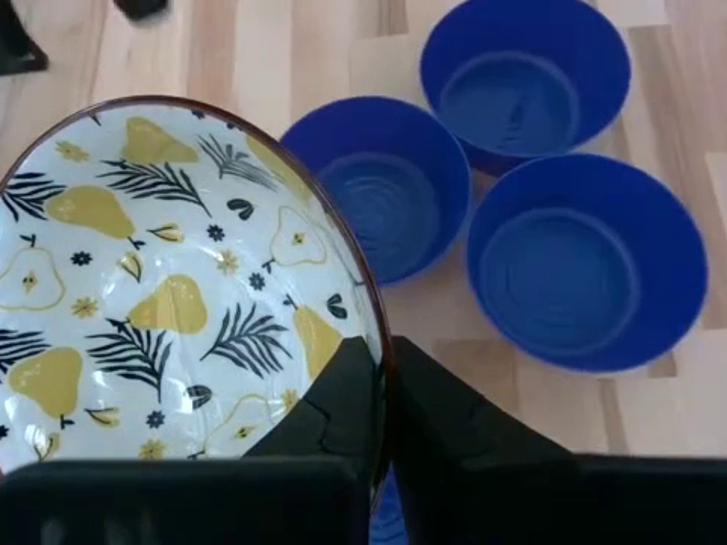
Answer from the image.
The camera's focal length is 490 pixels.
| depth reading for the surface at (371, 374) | 86mm |
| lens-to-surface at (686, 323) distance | 259mm |
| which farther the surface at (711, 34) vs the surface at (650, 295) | The surface at (711, 34) |
